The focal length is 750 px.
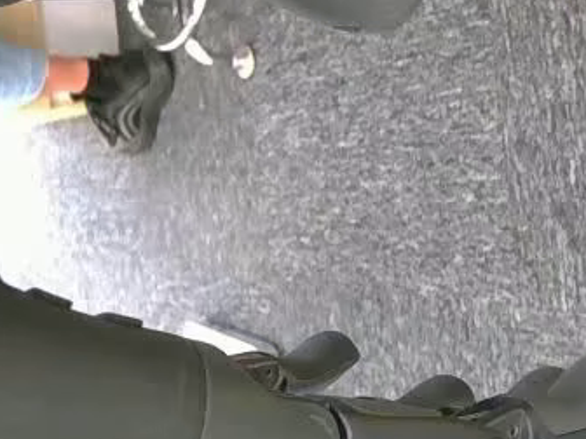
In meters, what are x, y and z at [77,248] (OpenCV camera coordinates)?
(-0.523, 0.071, 2.010)

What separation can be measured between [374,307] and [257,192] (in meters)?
0.311

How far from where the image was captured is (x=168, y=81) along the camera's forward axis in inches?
55.67

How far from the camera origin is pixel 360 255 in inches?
41.11

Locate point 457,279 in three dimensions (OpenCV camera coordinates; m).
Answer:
(0.199, 0.073, 0.888)

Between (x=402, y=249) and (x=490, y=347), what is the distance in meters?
0.178

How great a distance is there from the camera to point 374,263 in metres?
1.022

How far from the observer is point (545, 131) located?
2.444 ft

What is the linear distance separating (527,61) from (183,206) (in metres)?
0.861

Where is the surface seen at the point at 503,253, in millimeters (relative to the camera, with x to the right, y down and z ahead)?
(236, 39, 819)

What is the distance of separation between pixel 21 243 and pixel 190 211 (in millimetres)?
1138

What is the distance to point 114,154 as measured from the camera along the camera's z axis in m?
1.709

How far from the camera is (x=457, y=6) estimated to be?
81.6 cm

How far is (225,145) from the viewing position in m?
1.303

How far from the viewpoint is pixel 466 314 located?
2.905ft

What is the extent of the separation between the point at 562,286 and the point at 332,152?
0.410 m

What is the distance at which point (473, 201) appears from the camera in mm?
848

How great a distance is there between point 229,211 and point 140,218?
378mm
